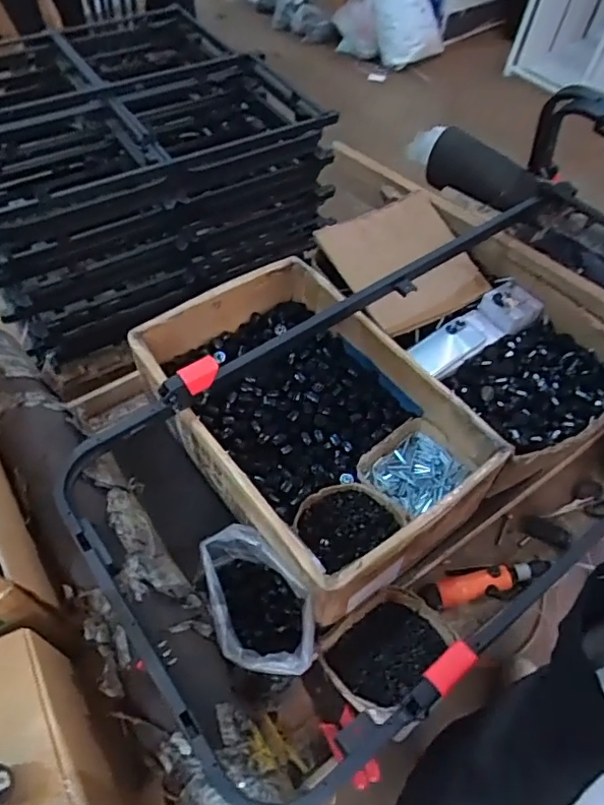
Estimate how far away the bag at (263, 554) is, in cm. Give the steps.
Opposite edges: (246, 526), (272, 675)
True size across the view ≈ 20.2 cm
Apparent size = sqrt((272 - 246)^2 + (675 - 526)^2) = 151 px
Focal length ≈ 580 px
Depth = focal length * true size / apparent size = 580 * 20.2 / 151 = 77.6 cm
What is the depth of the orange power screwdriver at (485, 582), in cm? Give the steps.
Opposite edges: (420, 595), (550, 564)
True size across the view ≈ 20.9 cm
Apparent size = sqrt((550 - 420)^2 + (595 - 564)^2) = 134 px
Depth = focal length * true size / apparent size = 580 * 20.9 / 134 = 90.5 cm
